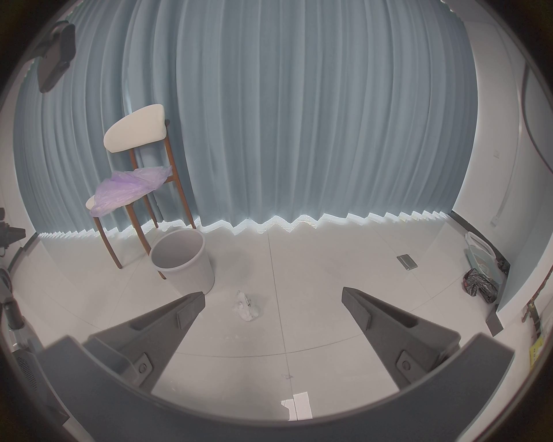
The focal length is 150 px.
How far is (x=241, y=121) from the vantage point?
68.7cm

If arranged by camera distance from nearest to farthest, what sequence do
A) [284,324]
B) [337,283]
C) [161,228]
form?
[284,324] → [337,283] → [161,228]

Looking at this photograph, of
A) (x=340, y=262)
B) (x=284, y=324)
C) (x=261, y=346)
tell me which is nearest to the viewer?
(x=261, y=346)

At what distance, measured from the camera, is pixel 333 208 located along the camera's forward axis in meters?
1.020

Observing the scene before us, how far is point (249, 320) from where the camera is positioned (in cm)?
49.8

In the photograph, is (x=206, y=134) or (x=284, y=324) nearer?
(x=284, y=324)

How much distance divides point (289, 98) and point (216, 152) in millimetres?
476

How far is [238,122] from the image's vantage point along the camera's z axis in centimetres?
68.3

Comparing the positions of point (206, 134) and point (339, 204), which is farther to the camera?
point (339, 204)

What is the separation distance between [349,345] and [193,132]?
1.165 meters

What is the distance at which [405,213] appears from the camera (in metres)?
1.109

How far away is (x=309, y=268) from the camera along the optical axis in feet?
2.350

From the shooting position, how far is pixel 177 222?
101.5 centimetres

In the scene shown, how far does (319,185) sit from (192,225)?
0.868m

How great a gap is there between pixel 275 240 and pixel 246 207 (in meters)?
0.298

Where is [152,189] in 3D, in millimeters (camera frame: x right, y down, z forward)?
(-483, -125, 475)

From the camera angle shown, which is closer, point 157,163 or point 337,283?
point 337,283

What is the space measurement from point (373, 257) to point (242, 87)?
1.156 metres

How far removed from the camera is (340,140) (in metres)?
0.745

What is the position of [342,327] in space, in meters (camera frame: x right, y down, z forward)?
(0.253, 0.401, 0.468)

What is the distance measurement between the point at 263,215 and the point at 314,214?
0.351 metres

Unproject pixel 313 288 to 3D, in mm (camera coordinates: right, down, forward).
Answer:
(167, 295, 624)

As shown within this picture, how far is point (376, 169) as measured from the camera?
857 millimetres
